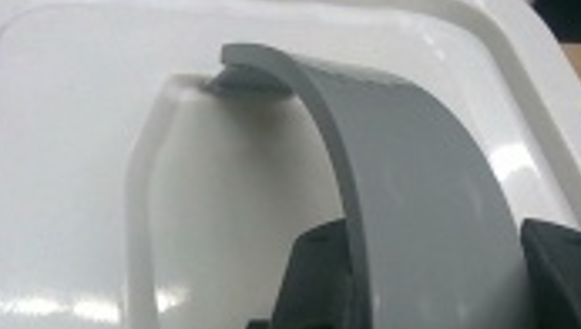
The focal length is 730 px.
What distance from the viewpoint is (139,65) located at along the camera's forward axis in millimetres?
181

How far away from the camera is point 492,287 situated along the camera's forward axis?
86 mm

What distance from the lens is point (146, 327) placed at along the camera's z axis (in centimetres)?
13.2

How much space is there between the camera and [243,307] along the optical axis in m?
0.14

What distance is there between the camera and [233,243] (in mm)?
152

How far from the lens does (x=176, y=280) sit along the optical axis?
14.2 centimetres

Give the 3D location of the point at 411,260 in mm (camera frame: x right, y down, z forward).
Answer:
(14, 11, 85)

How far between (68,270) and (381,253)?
2.91 inches

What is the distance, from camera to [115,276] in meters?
0.14

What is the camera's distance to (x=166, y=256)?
145mm

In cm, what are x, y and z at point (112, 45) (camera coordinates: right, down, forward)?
(-4.2, -2.8, 18.4)

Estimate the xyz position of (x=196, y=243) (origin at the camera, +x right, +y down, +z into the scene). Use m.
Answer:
(-0.019, 0.016, 0.150)

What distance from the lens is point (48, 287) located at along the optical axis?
0.13 m
